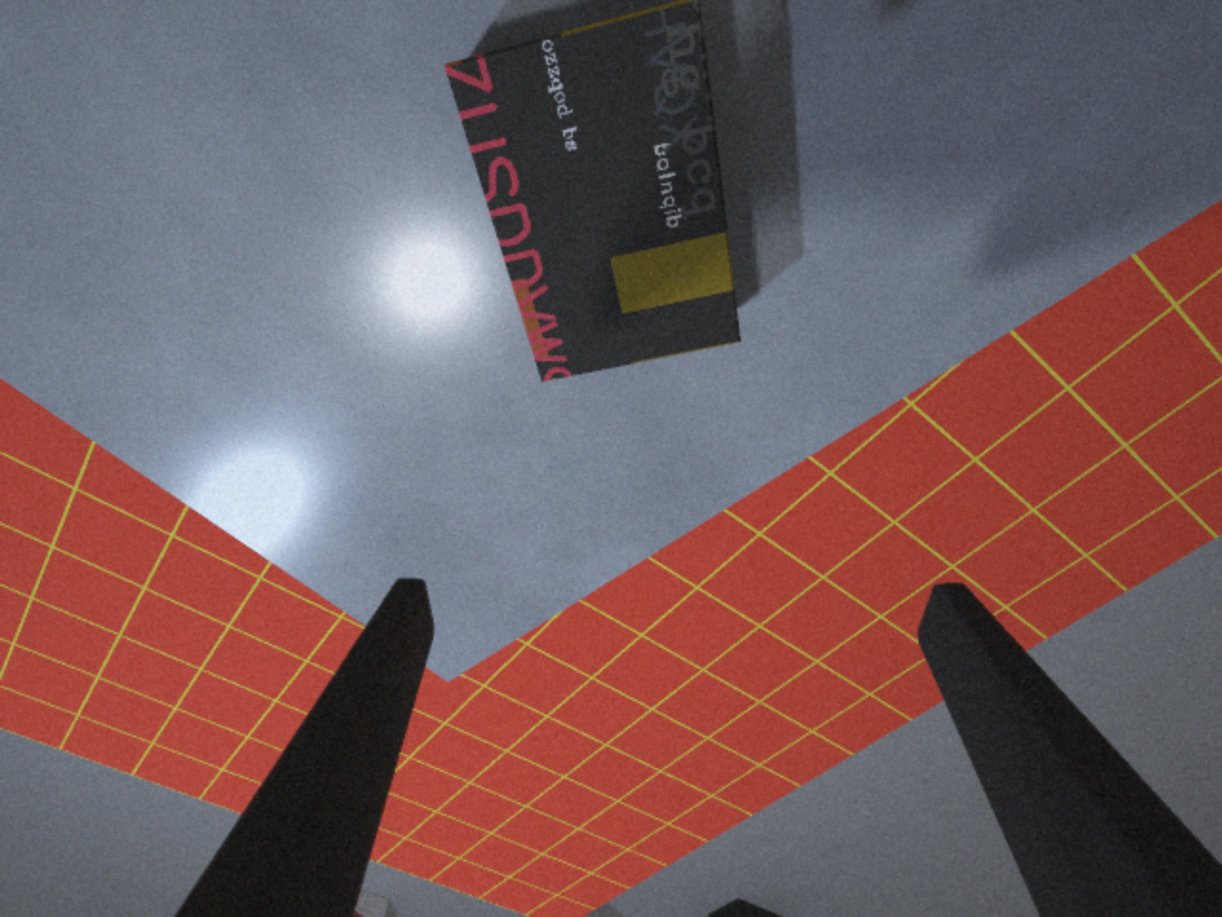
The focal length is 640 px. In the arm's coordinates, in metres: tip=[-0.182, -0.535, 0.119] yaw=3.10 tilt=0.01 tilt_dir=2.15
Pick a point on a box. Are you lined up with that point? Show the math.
Box: pixel (606, 188)
Going straight down, the gripper lands at: (650, 358)
Error right in the picture ≈ -0.014 m
Error up in the picture ≈ 0.055 m
Picture right, in the arm's axes = (cos(yaw), sin(yaw)) = (cos(3.10), sin(3.10)) = (-0.999, 0.042)
Picture up, in the arm's axes = (-sin(yaw), cos(yaw)) = (-0.042, -0.999)
Move = error right × picture right + error up × picture up = -0.014 × (-0.999, 0.042) + 0.055 × (-0.042, -0.999) = (0.012, -0.056) m
Target = tip + move = (-0.182, -0.535) + (0.012, -0.056) = (-0.170, -0.591) m
Length of the move = √(0.012² + (-0.056)²) = 0.057 m
Lined up (within 0.02 m)? 0.057 ≥ 0.02, so no
